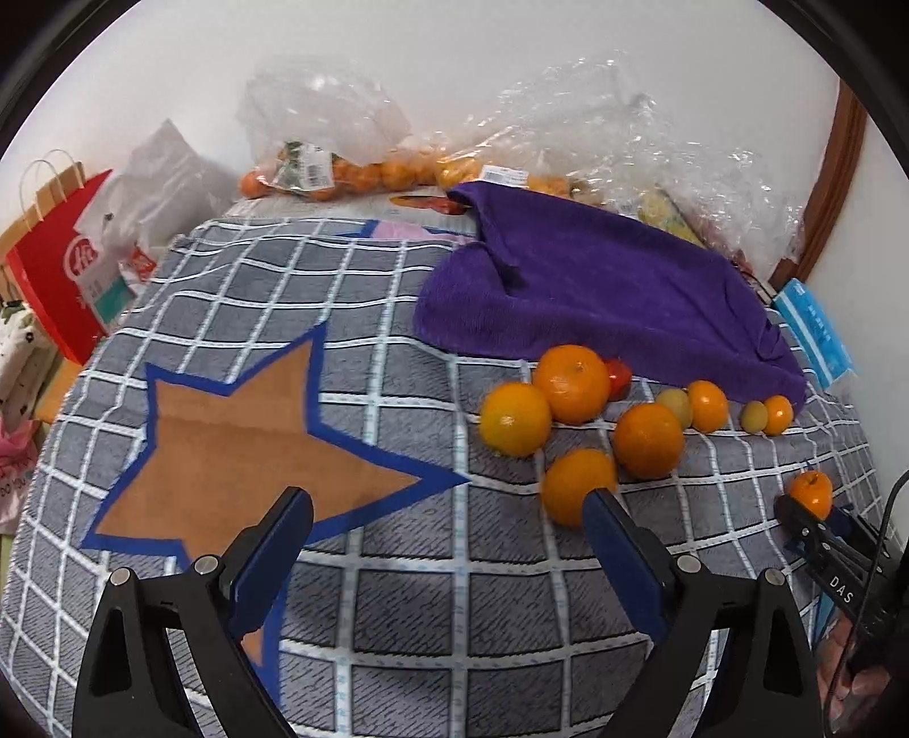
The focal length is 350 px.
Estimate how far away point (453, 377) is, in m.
0.19
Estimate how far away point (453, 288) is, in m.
0.18
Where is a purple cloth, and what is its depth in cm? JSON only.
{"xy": [557, 272], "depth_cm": 26.4}
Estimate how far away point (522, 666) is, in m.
0.10
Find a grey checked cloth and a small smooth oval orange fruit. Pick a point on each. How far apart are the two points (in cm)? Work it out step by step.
Grey checked cloth: at (453, 616), depth: about 11.1 cm
Small smooth oval orange fruit: at (516, 421), depth: about 15.0 cm
Offset in the image plane: about 7.6 cm
Depth offset = 15.0 - 11.1 = 3.9 cm
Straight-line distance = sqrt(offset in the image plane^2 + depth offset^2) = sqrt(7.6^2 + 3.9^2) = 8.5 cm
